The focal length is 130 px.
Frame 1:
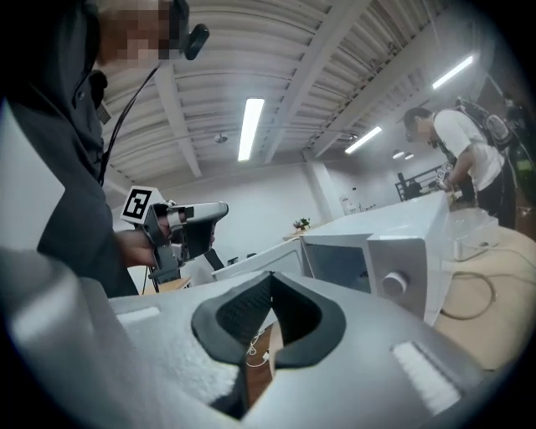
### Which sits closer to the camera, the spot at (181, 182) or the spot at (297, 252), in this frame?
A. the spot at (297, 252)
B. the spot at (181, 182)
A

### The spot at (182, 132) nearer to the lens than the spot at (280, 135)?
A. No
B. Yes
B

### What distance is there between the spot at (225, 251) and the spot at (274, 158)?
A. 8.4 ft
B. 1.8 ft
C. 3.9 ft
A

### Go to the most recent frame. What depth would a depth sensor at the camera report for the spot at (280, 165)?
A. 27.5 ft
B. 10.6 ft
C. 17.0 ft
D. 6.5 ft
B

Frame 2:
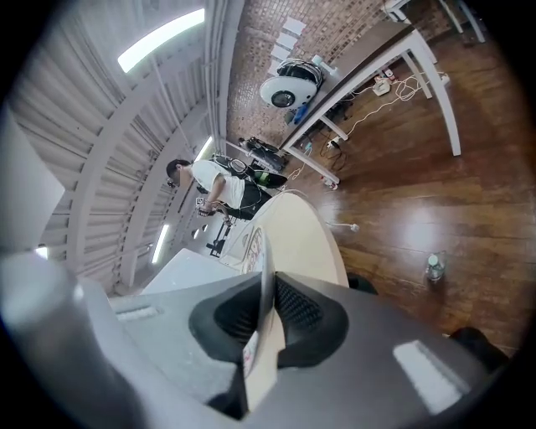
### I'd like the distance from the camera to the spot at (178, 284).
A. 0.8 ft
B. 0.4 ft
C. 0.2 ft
A

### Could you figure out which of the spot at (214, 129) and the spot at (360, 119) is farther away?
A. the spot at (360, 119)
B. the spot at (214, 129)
B

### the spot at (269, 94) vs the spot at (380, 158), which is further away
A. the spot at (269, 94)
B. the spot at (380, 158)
B

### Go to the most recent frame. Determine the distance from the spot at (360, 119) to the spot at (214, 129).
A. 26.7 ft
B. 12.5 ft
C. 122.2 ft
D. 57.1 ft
B

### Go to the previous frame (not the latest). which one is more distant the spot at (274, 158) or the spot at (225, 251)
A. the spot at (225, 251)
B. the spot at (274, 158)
B

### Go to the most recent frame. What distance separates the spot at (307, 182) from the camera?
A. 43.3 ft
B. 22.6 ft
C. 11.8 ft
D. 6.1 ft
D

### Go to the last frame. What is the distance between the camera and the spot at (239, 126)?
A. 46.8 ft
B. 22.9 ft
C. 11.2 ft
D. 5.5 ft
C

